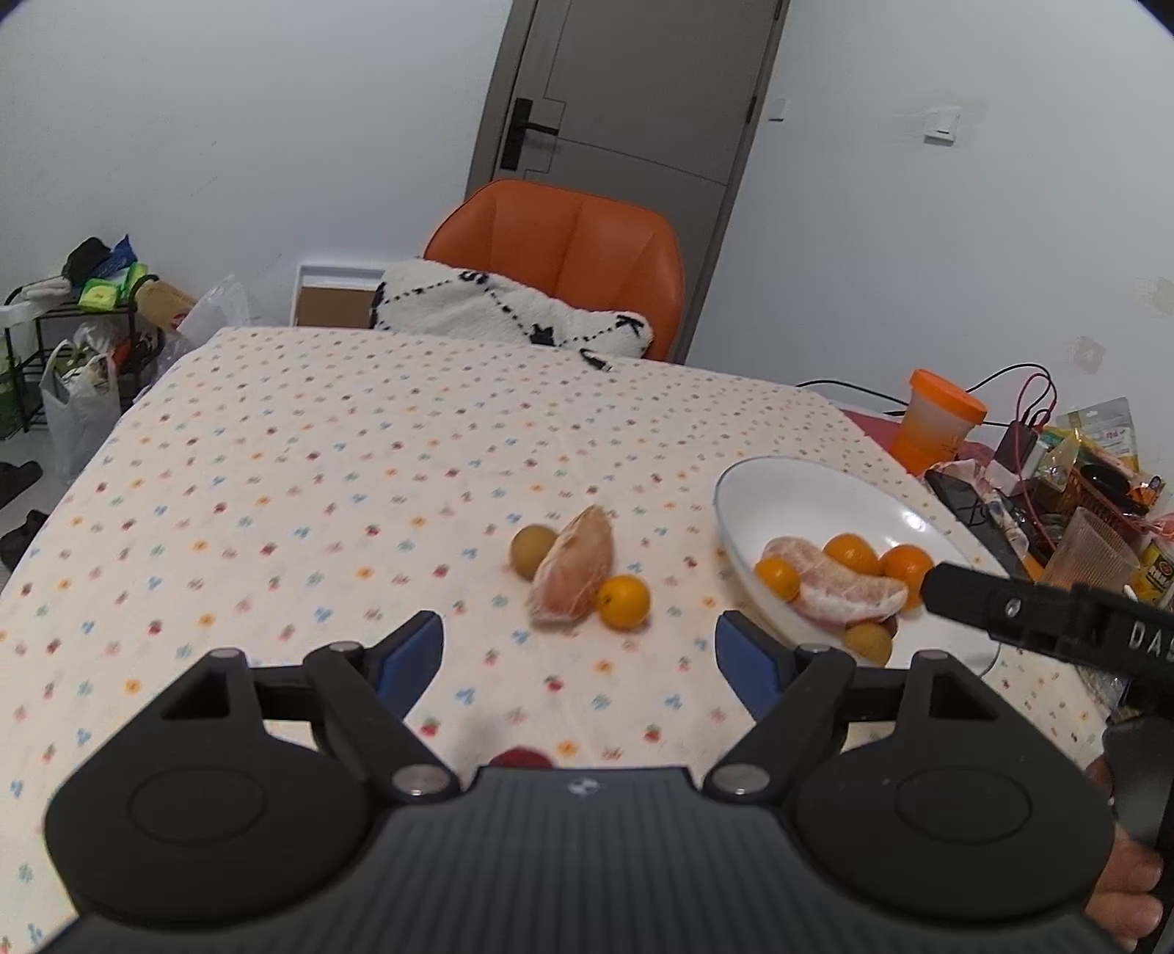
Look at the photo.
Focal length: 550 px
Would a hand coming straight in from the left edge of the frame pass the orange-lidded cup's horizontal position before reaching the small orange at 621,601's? no
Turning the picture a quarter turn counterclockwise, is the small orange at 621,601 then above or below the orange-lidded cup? below
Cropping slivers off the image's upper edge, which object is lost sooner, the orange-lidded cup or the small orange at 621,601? the orange-lidded cup
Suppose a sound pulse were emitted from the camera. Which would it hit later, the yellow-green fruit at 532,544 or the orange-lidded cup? the orange-lidded cup
